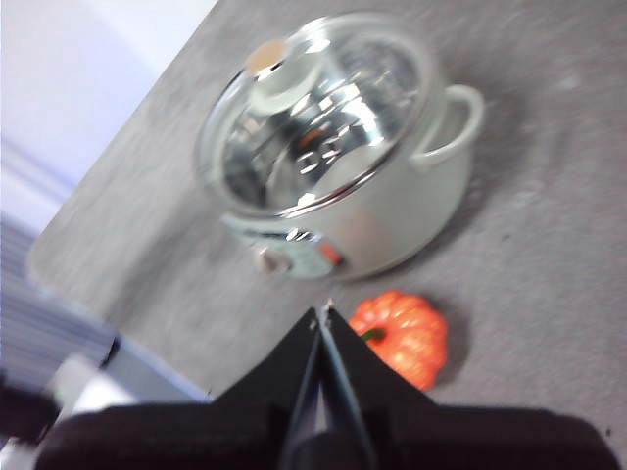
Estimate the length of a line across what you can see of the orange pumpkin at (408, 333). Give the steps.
True size ≈ 7.4 cm
Opposite edges: (373, 298), (441, 367)
Size in the image = √((441 − 373)² + (367 − 298)²) = 97 px
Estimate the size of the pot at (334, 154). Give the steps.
True size ≈ 21.5 cm
Opposite edges: (248, 244), (431, 53)
Size in the image = √((431 − 248)² + (244 − 53)²) = 265 px
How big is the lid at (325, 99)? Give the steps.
True size ≈ 22.2 cm
Opposite edges: (227, 205), (399, 21)
Size in the image = √((399 − 227)² + (205 − 21)²) = 252 px
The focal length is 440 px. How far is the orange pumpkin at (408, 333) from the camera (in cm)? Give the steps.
Depth = focal length × true size / size in the image = 440 × 7.4 / 97 = 33.6 cm
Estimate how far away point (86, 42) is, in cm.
117.5
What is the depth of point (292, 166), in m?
0.505
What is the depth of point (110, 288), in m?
0.619
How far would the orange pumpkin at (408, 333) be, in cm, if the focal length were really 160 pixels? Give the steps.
Depth = focal length × true size / size in the image = 160 × 7.4 / 97 = 12.2 cm
